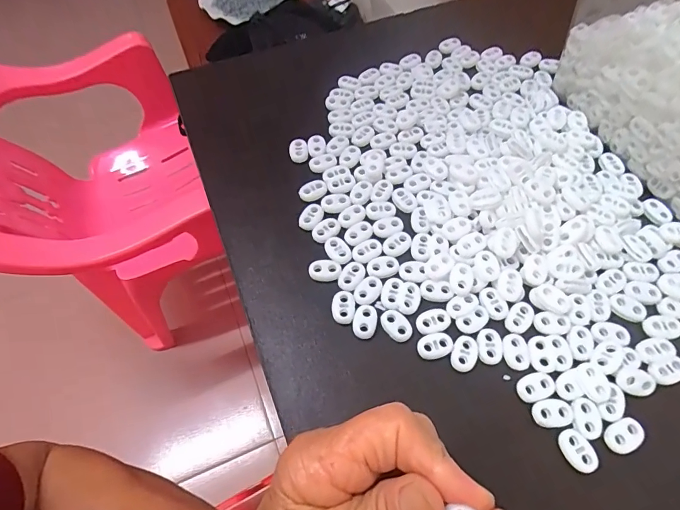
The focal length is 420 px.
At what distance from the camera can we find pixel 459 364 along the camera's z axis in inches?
10.09

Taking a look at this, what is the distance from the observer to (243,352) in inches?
41.49

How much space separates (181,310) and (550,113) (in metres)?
1.016

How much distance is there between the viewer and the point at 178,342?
107.1 centimetres

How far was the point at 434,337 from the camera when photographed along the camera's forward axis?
0.865 feet

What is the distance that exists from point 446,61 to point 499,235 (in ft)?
0.681

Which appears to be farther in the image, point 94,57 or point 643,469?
point 94,57

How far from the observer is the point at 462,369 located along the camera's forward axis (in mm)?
256

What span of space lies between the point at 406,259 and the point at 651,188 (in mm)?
201

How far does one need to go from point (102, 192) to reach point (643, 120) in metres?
1.024

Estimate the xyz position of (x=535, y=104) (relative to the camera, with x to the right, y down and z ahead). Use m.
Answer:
(0.171, -0.131, 0.363)

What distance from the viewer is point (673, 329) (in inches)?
10.38

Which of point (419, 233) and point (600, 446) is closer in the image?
point (600, 446)

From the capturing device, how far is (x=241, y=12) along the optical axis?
33.40 inches

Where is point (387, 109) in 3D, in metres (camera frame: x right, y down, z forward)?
(0.042, -0.128, 0.367)

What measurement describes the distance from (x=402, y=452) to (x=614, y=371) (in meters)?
0.163

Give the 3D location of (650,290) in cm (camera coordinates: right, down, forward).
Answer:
(20.7, 2.4, 27.7)

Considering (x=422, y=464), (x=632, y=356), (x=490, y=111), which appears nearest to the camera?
(x=422, y=464)

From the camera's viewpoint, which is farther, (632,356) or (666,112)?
(666,112)

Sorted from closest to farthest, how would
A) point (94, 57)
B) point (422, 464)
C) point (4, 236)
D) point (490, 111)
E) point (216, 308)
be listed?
point (422, 464) < point (490, 111) < point (4, 236) < point (94, 57) < point (216, 308)

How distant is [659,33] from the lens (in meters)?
0.315

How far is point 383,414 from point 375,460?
0.057ft

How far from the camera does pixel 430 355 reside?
0.260m
